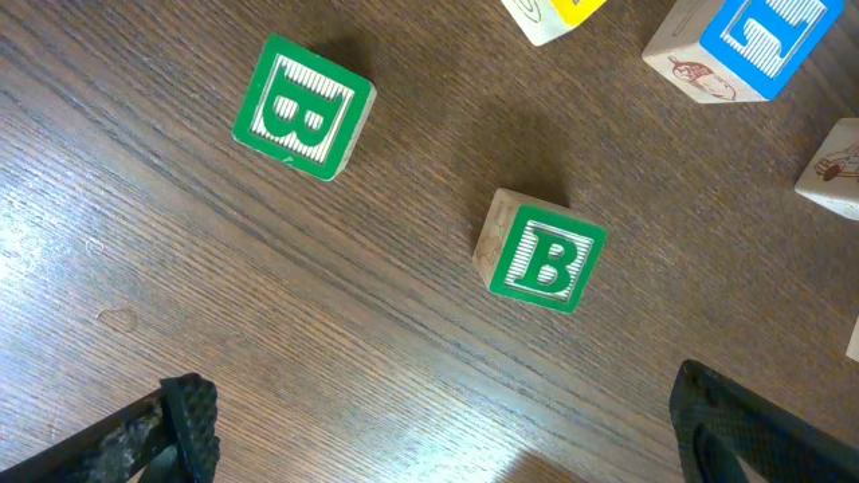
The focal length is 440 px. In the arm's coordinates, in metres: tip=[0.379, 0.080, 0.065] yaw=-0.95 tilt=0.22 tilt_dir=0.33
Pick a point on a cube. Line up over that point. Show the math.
Cube: at (729, 48)
Going straight down, the gripper lands at: (415, 283)
Gap right in the picture ≈ 0.087 m
Gap up in the picture ≈ 0.080 m
Picture right, in the arm's axes = (cos(yaw), sin(yaw)) = (cos(-0.95), sin(-0.95)) = (0.582, -0.813)
Picture up, in the arm's axes = (-sin(yaw), cos(yaw)) = (0.813, 0.582)
Move = gap right * picture right + gap up * picture up = 0.087 * (0.582, -0.813) + 0.080 * (0.813, 0.582) = (0.116, -0.024) m
Target = tip + move = (0.379, 0.080) + (0.116, -0.024) = (0.495, 0.056) m
Distance to move = sqrt(0.116^2 + (-0.024)^2) = 0.118 m
Lined up before moving (within 0.02 m)? 0.118 >= 0.02, so no
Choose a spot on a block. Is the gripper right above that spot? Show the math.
Block: at (309, 99)
Going straight down, the gripper lands at: (415, 283)
Gap right in the picture ≈ -0.031 m
Gap up in the picture ≈ 0.064 m
Picture right, in the arm's axes = (cos(yaw), sin(yaw)) = (cos(-0.95), sin(-0.95)) = (0.582, -0.813)
Picture up, in the arm's axes = (-sin(yaw), cos(yaw)) = (0.813, 0.582)
Move = gap right * picture right + gap up * picture up = -0.031 * (0.582, -0.813) + 0.064 * (0.813, 0.582) = (0.034, 0.062) m
Target = tip + move = (0.379, 0.080) + (0.034, 0.062) = (0.413, 0.142) m
Distance to move = sqrt(0.034^2 + 0.062^2) = 0.071 m
Lined up (within 0.02 m)? 0.071 >= 0.02, so no
